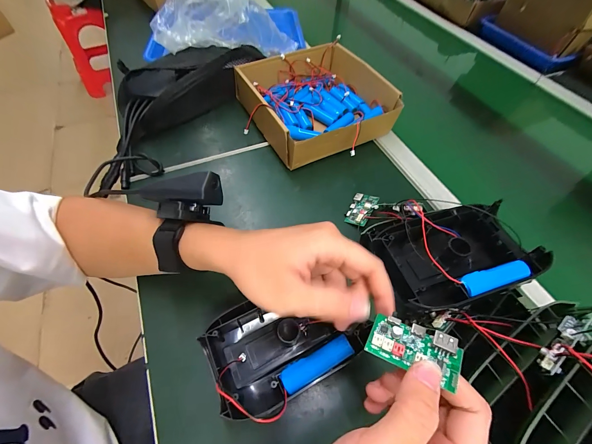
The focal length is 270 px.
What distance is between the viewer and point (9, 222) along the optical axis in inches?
9.03

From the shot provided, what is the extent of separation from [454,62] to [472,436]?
975mm

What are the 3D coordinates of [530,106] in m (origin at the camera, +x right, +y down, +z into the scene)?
(0.664, -0.329, 0.763)

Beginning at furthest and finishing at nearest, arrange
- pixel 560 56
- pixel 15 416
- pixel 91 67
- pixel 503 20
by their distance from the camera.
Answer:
pixel 91 67, pixel 503 20, pixel 560 56, pixel 15 416

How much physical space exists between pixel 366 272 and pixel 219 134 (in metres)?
0.36

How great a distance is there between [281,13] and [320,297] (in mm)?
740

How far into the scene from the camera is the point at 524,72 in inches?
24.49

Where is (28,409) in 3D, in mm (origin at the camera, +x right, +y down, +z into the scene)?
(-234, 164, 235)

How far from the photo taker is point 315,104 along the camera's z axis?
462 mm

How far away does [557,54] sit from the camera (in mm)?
595

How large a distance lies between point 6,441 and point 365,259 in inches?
11.83

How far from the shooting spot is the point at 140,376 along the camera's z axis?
0.39 meters

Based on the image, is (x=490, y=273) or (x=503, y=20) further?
(x=503, y=20)

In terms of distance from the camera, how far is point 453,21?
0.76 meters

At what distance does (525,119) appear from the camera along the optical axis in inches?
31.71

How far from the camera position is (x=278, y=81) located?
19.94 inches

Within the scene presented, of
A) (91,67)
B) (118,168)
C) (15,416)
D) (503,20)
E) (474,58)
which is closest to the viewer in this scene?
(15,416)

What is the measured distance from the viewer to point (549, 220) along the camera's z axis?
2.217 ft

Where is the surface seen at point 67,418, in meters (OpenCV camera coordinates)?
(-0.230, 0.198, 0.271)

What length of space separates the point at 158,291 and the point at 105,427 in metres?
0.17

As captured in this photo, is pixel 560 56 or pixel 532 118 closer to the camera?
pixel 560 56

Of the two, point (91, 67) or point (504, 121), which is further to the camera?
point (91, 67)

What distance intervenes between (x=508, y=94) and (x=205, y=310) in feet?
3.28
